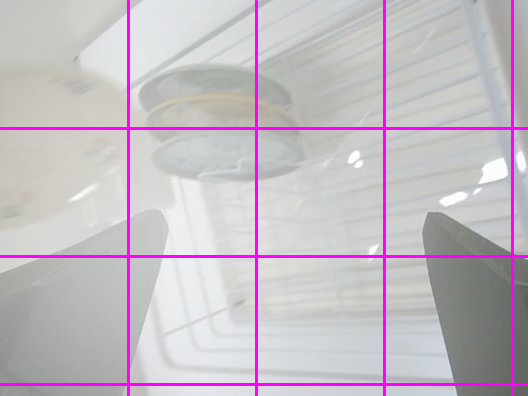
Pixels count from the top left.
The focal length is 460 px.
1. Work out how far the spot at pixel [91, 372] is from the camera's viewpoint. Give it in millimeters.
109
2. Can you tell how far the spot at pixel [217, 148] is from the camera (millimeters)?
427
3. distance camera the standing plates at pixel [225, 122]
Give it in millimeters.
404
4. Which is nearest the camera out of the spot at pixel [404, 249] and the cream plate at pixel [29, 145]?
cream plate at pixel [29, 145]
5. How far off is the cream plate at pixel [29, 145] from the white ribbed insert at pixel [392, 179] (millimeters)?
304
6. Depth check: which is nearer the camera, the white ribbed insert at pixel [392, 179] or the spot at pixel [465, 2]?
spot at pixel [465, 2]
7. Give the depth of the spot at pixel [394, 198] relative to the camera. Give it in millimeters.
434
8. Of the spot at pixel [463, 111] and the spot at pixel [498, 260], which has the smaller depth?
spot at pixel [498, 260]
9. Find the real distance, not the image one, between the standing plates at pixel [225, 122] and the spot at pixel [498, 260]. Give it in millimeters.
330
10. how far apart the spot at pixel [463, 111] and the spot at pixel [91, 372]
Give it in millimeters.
357
